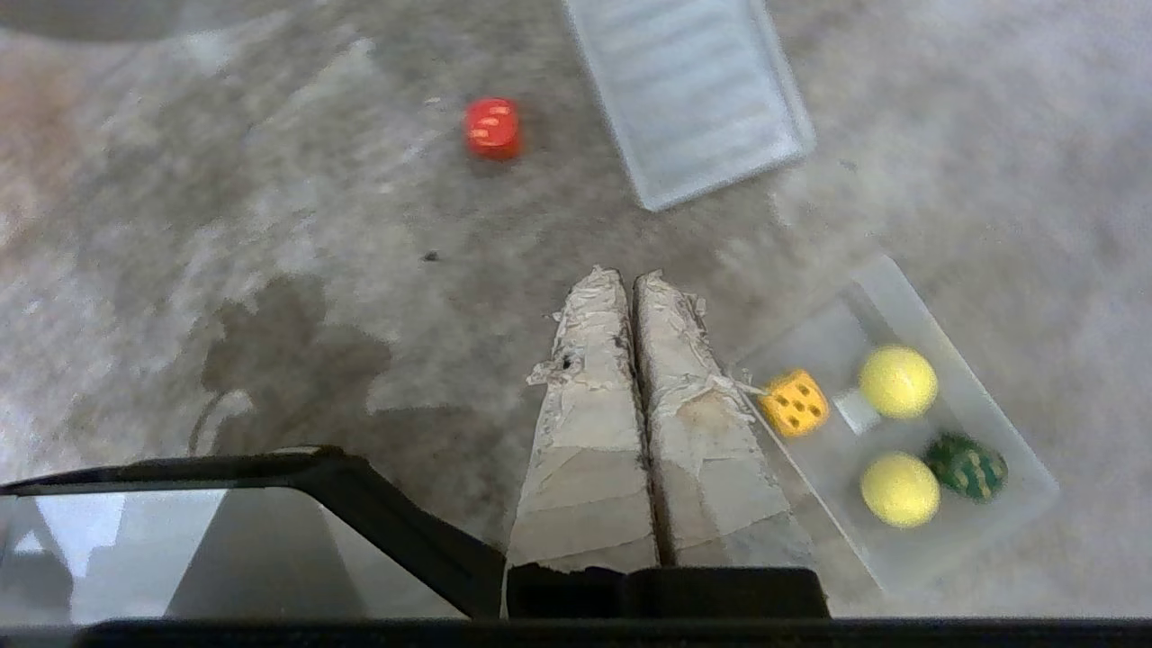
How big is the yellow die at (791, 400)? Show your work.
True size ≈ 5.9 cm
Opposite edges: (776, 377), (812, 431)
Size in pixels = √((812 − 776)² + (431 − 377)²) = 65 px
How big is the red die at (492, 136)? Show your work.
True size ≈ 5.8 cm
Opposite edges: (490, 98), (494, 160)
Size in pixels = √((494 − 490)² + (160 − 98)²) = 62 px
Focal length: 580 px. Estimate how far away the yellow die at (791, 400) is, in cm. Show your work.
Depth = focal length × true size / size in pixels = 580 × 5.9 / 65 = 52.6 cm
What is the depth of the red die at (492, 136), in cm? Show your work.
Depth = focal length × true size / size in pixels = 580 × 5.8 / 62 = 54.3 cm
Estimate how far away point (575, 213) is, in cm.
60.4
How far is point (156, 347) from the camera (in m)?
0.644
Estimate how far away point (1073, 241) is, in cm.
56.7
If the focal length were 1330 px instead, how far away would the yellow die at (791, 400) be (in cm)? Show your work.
Depth = focal length × true size / size in pixels = 1330 × 5.9 / 65 = 120.7 cm
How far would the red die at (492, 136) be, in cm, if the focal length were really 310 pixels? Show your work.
Depth = focal length × true size / size in pixels = 310 × 5.8 / 62 = 29.0 cm
